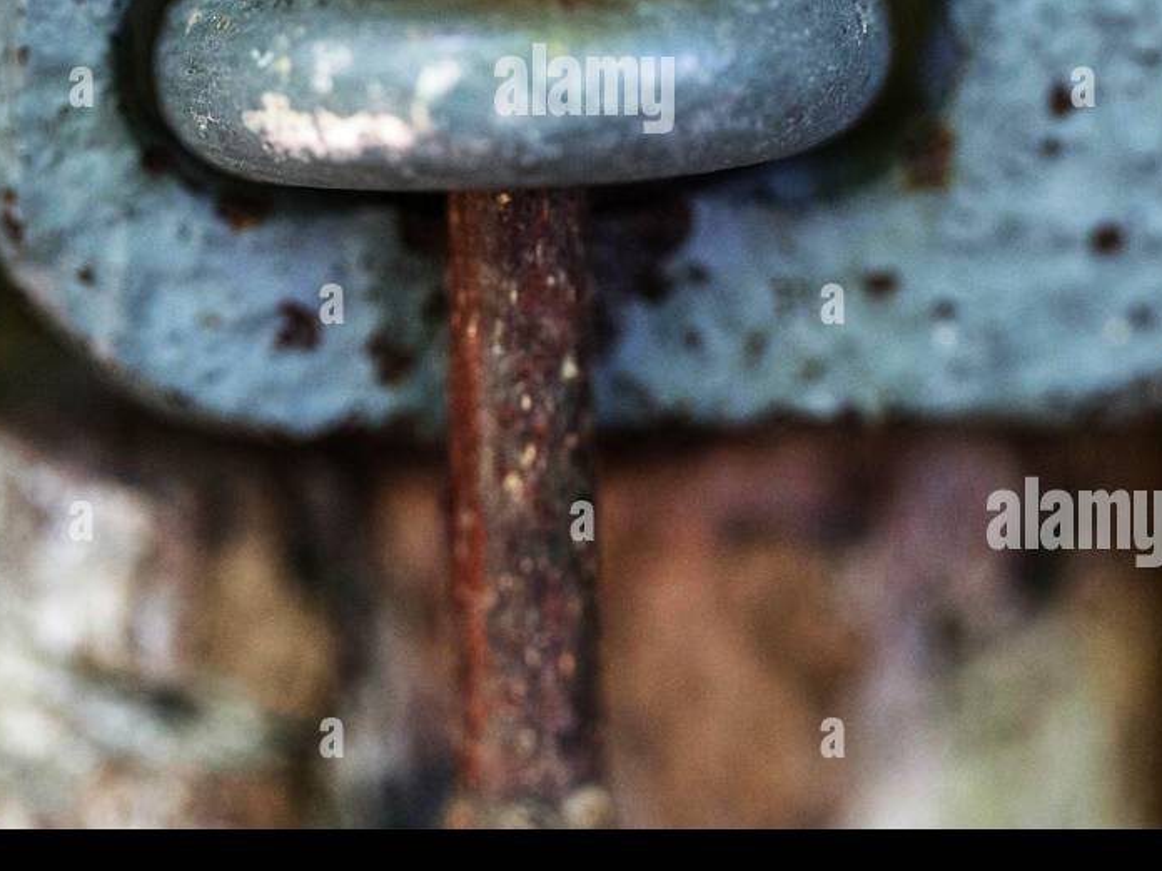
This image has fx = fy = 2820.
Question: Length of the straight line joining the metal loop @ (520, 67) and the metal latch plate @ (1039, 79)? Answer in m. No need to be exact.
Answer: about 0.04 m

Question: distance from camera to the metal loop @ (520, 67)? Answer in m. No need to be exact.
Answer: about 0.14 m

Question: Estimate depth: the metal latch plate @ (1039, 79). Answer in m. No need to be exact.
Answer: about 0.17 m

